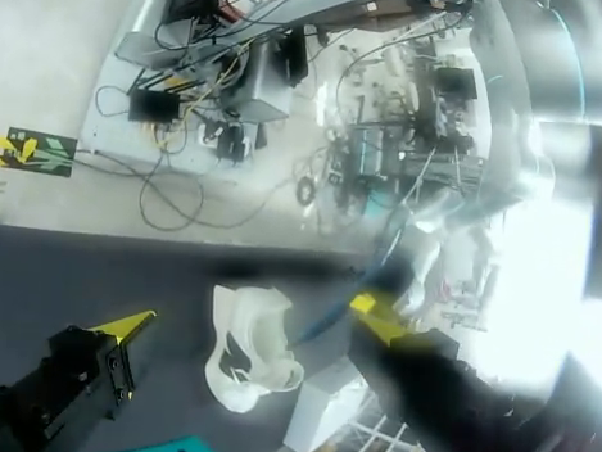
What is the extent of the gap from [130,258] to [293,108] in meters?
1.57

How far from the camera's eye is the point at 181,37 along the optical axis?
26.03 inches

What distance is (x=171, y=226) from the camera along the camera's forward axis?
1082 millimetres

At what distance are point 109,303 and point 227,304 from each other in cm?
17.8

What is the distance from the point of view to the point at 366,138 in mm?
2108

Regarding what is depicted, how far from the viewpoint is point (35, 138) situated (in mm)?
564

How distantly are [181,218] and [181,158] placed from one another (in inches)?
11.18

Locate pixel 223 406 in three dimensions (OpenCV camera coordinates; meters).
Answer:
(-0.144, 0.379, 0.458)

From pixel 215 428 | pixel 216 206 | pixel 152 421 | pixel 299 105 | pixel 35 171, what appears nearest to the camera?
pixel 152 421

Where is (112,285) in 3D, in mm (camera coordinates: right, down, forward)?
(-233, 78, 274)

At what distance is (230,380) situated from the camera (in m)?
0.39

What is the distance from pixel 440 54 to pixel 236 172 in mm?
4479

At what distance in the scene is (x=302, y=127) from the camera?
1.73m

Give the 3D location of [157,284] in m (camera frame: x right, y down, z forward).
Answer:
(-0.194, 0.082, 0.327)

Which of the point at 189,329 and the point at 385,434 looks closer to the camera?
the point at 189,329

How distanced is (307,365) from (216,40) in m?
1.09

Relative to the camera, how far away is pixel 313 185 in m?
1.90

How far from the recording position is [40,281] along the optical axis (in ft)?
0.64

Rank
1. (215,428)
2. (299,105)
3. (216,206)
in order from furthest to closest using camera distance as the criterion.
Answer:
(299,105)
(216,206)
(215,428)

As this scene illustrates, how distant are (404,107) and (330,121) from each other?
1376 mm

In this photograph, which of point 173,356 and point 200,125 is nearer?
point 173,356

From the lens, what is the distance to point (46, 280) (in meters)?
0.20

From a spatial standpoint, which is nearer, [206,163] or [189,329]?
[189,329]
